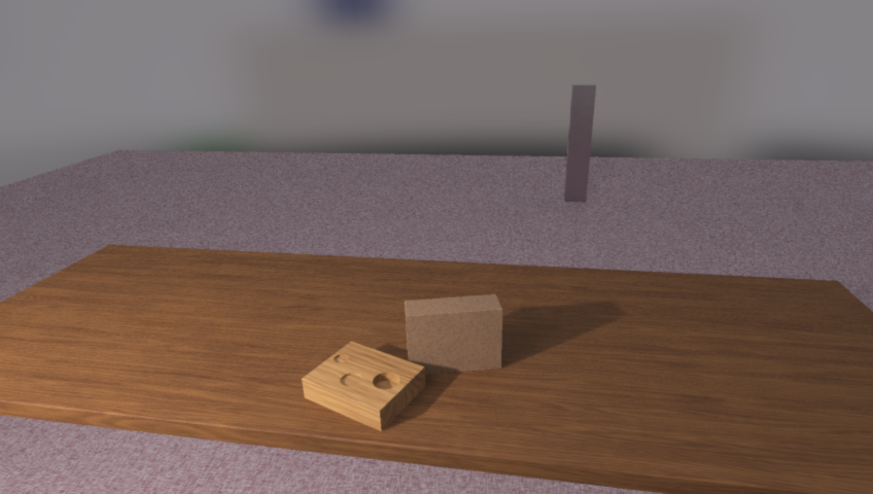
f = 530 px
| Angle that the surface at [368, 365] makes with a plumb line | 90° |
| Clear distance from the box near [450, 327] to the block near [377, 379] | 0.3 in |
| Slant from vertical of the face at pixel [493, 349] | 0° |
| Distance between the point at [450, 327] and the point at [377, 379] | 5.0 in |
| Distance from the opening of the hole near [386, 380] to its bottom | 0.6 in |
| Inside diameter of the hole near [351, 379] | 1.2 in |
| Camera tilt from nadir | 67° |
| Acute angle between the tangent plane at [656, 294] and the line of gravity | 90° |
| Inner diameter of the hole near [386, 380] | 1.5 in |
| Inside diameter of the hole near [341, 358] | 0.9 in |
